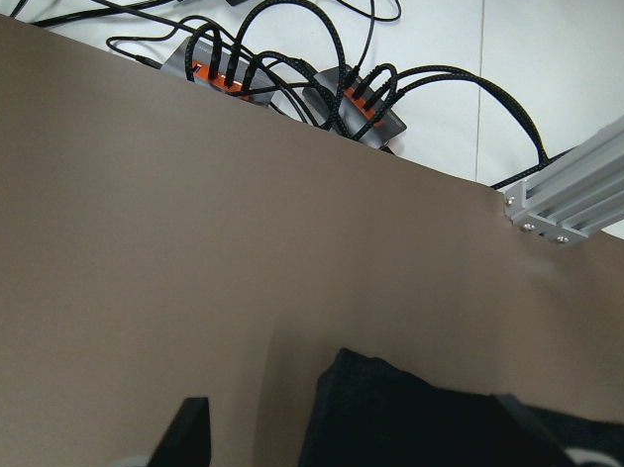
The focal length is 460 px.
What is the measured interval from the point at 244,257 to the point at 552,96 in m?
0.52

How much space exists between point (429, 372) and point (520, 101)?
0.43 meters

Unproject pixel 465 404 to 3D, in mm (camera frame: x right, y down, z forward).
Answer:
(102, 114, 306)

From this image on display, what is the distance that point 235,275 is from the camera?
29.7 cm

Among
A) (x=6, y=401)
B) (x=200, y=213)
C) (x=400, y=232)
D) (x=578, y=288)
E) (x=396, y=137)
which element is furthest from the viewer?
(x=396, y=137)

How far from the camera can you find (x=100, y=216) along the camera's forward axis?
0.28m

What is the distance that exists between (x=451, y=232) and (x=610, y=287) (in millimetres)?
158

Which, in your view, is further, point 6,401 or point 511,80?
point 511,80

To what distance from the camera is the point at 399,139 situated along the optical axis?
0.49 meters

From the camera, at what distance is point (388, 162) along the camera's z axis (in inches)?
14.91

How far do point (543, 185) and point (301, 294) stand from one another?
22.2 centimetres

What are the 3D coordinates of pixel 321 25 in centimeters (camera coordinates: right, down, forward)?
(1.1, -23.5, 52.2)

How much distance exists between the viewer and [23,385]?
234 millimetres

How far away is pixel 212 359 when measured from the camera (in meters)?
0.27

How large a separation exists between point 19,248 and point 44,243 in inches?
0.50

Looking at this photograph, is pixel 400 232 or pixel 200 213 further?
pixel 400 232

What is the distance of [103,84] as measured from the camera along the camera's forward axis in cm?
32.2

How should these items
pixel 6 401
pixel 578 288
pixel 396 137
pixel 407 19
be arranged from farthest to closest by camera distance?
pixel 407 19, pixel 396 137, pixel 578 288, pixel 6 401

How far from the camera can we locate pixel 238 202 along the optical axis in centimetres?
32.0

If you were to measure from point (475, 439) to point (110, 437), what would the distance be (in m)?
0.22

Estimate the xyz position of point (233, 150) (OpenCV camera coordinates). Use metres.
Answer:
(-0.057, -0.060, 0.335)

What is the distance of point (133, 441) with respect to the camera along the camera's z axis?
0.24 meters

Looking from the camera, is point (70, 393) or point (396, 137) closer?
point (70, 393)
